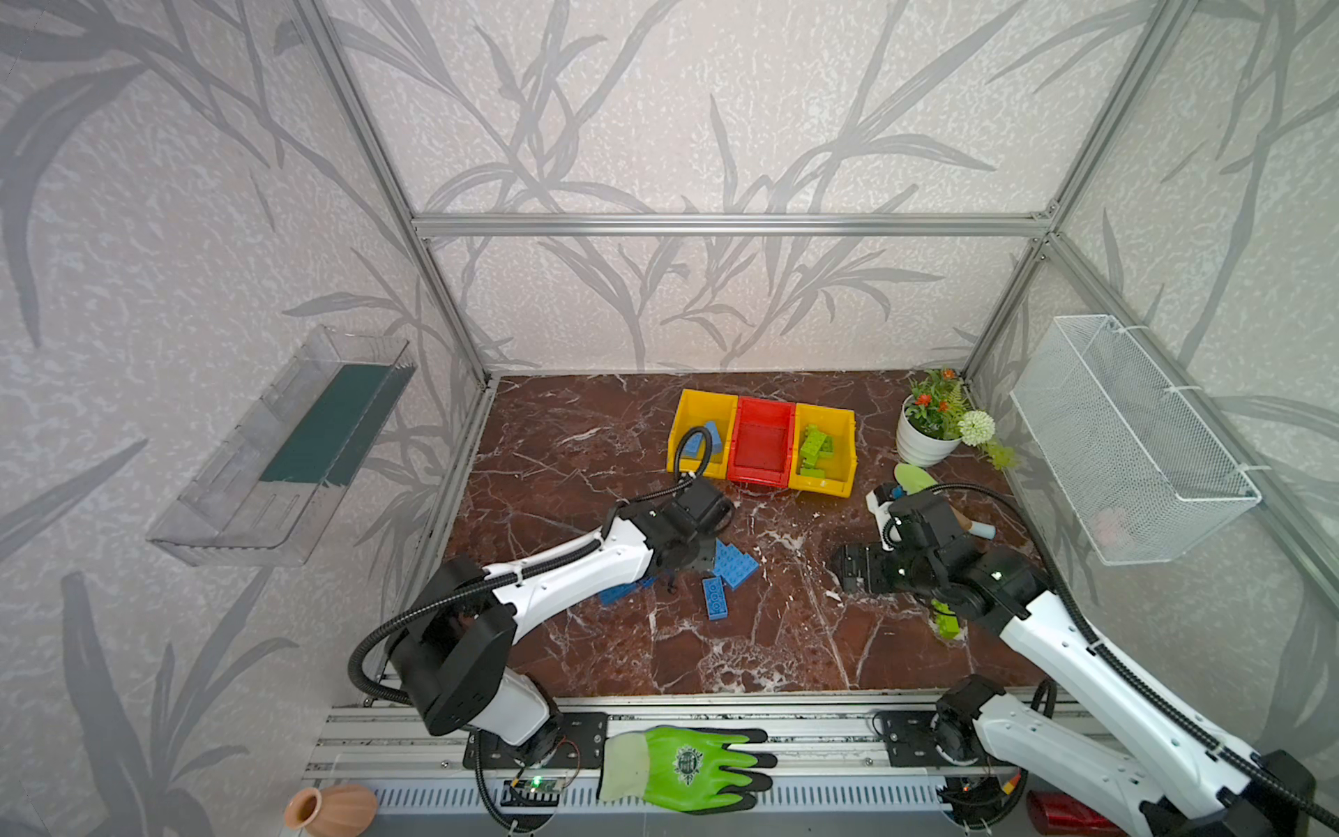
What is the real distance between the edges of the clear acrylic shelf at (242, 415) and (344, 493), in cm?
17.0
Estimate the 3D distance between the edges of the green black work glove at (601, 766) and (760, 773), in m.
0.221
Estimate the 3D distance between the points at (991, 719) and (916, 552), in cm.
22.8
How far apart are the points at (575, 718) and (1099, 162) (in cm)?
122.4
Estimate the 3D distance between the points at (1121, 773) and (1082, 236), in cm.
83.6
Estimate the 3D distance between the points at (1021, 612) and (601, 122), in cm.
89.6
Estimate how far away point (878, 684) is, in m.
0.803
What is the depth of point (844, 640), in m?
0.844
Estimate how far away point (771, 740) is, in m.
0.765
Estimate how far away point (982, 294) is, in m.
1.111
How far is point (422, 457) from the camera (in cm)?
103.7
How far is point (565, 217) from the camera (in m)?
0.962
